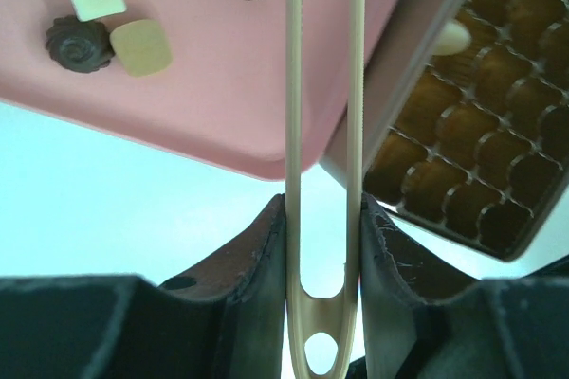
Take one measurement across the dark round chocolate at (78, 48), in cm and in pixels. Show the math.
Physical size ≈ 2.4 cm
Edge pixels: (74, 70), (85, 22)
Size in the image = √((85 - 74)² + (70 - 22)²) = 49 px
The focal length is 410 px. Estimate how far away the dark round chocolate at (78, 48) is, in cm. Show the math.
Depth = focal length × physical size / size in the image = 410 × 2.4 / 49 = 20.1 cm
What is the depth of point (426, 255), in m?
0.089
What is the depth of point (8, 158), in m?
0.211
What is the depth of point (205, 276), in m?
0.075
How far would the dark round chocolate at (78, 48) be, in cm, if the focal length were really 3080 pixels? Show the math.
Depth = focal length × physical size / size in the image = 3080 × 2.4 / 49 = 150.9 cm
